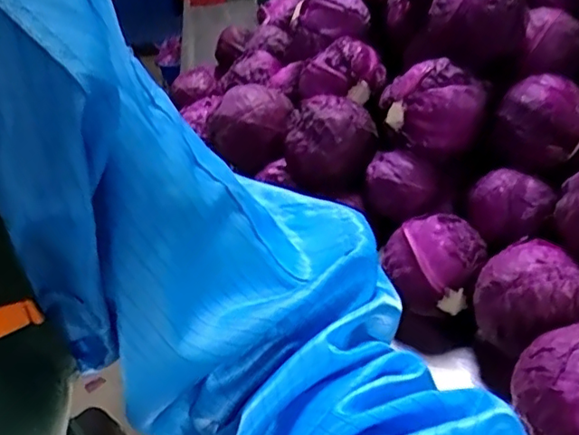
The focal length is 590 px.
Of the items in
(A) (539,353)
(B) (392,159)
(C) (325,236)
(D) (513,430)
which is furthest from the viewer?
(B) (392,159)

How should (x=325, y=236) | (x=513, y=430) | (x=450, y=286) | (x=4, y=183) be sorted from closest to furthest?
(x=4, y=183) < (x=513, y=430) < (x=325, y=236) < (x=450, y=286)

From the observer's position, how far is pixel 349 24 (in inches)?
34.35

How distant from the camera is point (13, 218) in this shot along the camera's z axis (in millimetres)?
176

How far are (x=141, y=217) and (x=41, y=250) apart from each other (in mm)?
35

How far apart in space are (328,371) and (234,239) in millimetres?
62

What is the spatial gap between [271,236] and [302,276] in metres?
0.023

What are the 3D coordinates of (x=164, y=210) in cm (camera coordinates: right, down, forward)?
(-4.3, -0.2, 20.5)

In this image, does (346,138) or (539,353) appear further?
(346,138)

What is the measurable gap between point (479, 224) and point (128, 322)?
22.53 inches

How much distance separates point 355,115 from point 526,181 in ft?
0.692

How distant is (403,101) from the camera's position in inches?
27.08

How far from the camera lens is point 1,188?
0.169m

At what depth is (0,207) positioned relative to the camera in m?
0.173

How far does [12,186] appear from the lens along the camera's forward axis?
6.64 inches

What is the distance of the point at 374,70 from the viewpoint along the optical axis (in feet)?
2.665

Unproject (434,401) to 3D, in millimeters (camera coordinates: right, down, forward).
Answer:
(49, 61, 198)

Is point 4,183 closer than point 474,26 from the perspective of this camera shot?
Yes

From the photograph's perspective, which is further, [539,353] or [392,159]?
[392,159]

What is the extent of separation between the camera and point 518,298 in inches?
21.57

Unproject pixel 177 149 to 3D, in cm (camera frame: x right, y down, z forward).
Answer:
(-4.1, -2.5, 21.9)

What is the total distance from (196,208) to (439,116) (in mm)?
505

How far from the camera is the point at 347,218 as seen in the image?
0.296 m
